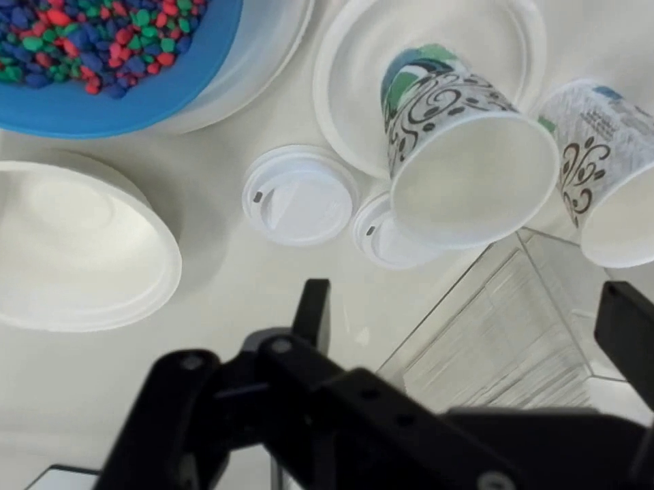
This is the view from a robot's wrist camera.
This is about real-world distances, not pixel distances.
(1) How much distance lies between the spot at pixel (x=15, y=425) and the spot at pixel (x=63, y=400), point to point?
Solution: Approximately 7.3 centimeters.
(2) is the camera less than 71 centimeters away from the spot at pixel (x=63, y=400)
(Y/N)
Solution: Y
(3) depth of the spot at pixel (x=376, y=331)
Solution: 54.1 centimeters from the camera.
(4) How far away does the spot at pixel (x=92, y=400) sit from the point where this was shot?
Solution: It's 56.3 centimeters away.
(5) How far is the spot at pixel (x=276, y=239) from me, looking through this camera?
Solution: The spot at pixel (x=276, y=239) sits about 39.9 centimeters away.
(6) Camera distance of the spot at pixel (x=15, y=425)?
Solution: 57.8 centimeters.
